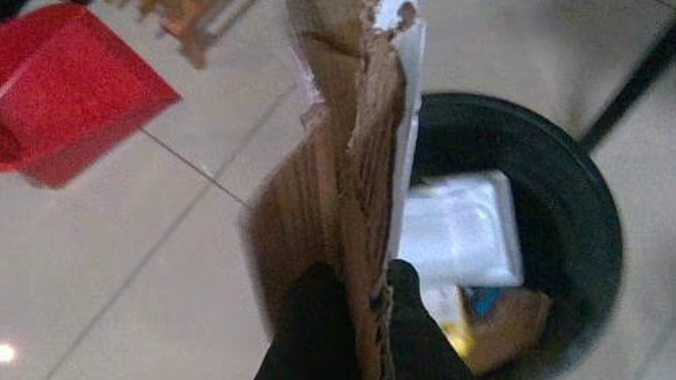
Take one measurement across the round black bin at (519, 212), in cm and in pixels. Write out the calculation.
Real size ≈ 23.3 cm
Opposite edges: (478, 96), (573, 362)
Size in the image = √((573 - 478)² + (362 - 96)²) = 282 px
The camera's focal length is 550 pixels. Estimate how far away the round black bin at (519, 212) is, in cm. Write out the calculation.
Depth = focal length × real size / size in the image = 550 × 23.3 / 282 = 45.4 cm
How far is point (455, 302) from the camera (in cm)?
51.0
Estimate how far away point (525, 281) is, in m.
0.503
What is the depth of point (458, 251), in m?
0.500
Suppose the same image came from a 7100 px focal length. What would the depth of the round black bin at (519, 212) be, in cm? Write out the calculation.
Depth = focal length × real size / size in the image = 7100 × 23.3 / 282 = 586.6 cm
